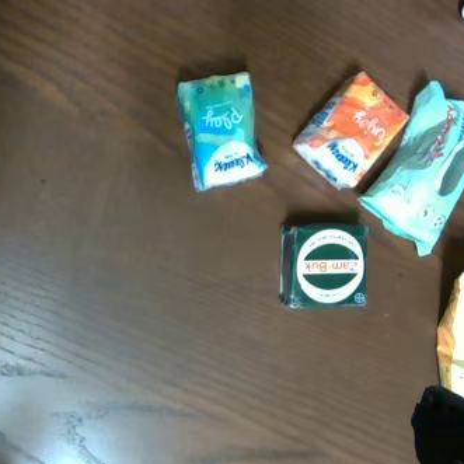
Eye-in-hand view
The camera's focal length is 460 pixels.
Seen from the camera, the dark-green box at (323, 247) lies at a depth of 13.4 inches.
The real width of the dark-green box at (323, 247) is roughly 2.6 inches.
